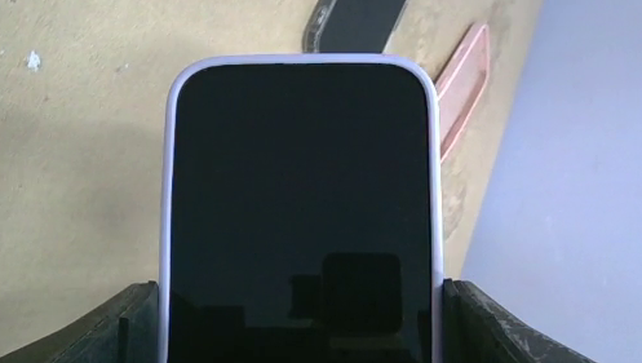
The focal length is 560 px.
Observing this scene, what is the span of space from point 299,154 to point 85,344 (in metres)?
0.07

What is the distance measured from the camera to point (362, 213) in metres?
0.14

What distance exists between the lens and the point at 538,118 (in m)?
0.73

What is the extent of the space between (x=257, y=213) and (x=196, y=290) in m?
0.03

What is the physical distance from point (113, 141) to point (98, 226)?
3.7cm

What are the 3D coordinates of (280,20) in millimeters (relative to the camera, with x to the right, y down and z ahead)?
(-21, -86, 299)

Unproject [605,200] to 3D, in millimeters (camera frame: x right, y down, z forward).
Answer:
(353, 24, 678)

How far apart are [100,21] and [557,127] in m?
0.64

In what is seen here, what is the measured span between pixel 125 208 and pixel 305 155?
133 mm

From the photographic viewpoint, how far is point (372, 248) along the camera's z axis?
14.3cm

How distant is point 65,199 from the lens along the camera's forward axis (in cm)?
22.2

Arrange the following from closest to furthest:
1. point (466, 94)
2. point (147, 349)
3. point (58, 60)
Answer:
point (147, 349), point (58, 60), point (466, 94)

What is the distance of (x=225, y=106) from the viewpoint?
14.6 cm

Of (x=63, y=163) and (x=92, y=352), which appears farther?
(x=63, y=163)

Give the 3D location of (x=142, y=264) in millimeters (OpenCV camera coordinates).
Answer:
(-85, 39, 265)

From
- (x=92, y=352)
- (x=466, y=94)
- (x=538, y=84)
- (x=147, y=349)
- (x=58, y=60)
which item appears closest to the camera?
(x=92, y=352)

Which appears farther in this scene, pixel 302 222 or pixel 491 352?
pixel 302 222

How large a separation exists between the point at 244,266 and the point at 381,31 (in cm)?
26.5

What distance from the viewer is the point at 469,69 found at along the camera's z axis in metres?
0.54

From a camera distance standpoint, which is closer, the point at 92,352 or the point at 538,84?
the point at 92,352

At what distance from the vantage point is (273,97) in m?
0.15

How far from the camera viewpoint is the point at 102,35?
216 mm

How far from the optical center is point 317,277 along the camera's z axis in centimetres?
14.3
